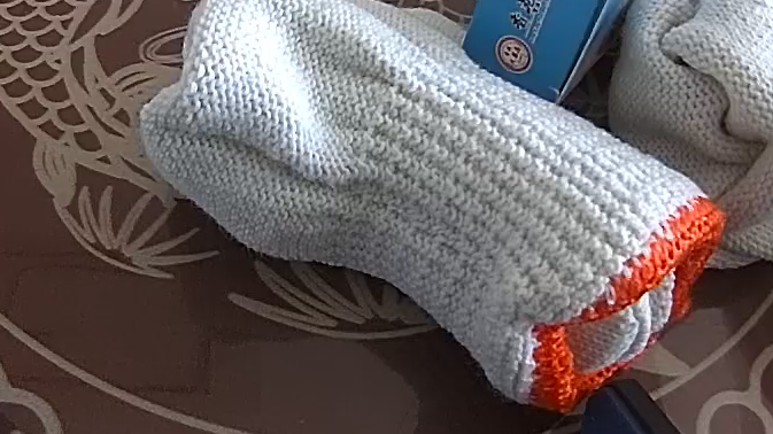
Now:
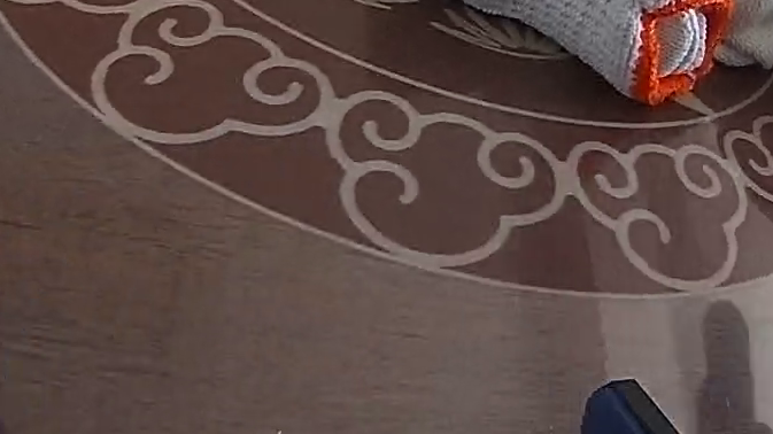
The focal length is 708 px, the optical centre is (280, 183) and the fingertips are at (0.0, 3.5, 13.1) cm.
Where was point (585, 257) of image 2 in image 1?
out of view
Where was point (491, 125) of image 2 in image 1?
out of view
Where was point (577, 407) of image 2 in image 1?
out of view
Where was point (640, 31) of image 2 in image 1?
[533, 349]
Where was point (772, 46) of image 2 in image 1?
out of view
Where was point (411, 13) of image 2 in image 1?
[203, 279]
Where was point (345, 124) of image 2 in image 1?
out of view
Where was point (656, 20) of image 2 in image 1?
[563, 329]
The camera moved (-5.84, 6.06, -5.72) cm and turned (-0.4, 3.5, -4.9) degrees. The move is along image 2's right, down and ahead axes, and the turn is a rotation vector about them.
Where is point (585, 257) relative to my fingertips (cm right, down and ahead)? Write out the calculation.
In image 1: out of view, so can't triangulate
Depth ~ 14.3 cm
Right of the camera ~ 6.6 cm
Down from the camera ~ 1.6 cm
Offset = (right, down, depth) - fingertips = (6.6, 1.6, 14.3) - (0.0, 3.5, 13.1) = (6.6, -1.9, 1.2) cm
Would the fingertips close on that exact spot? no
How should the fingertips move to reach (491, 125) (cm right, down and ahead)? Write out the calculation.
In image 1: out of view, so can't triangulate
Depth ~ 16.2 cm
Right of the camera ~ 5.0 cm
Down from the camera ~ -1.4 cm
Offset = (right, down, depth) - fingertips = (5.0, -1.4, 16.2) - (0.0, 3.5, 13.1) = (5.0, -4.9, 3.1) cm
Would the fingertips close on that exact spot? no
